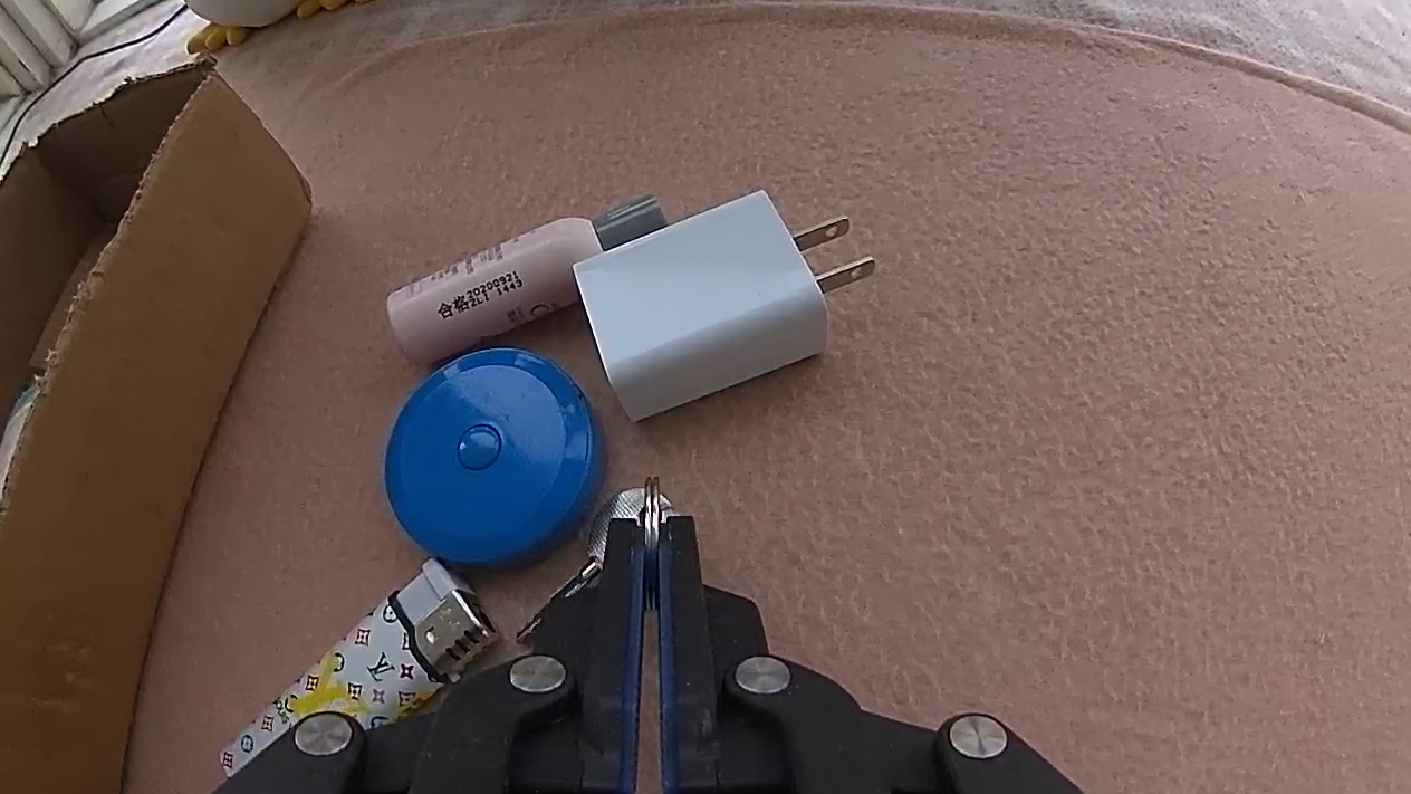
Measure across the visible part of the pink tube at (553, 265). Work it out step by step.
Real size ≈ 7.1 cm
Edges: (394, 334), (665, 218)
Apparent size = √((665 − 394)² + (334 − 218)²) = 295 px
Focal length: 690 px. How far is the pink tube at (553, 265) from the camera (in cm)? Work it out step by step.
Depth = focal length × real size / apparent size = 690 × 7.1 / 295 = 16.6 cm
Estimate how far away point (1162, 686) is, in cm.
10.0
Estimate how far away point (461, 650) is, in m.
0.128
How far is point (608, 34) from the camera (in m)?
0.225
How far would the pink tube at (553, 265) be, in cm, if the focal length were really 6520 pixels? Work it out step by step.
Depth = focal length × real size / apparent size = 6520 × 7.1 / 295 = 156.9 cm
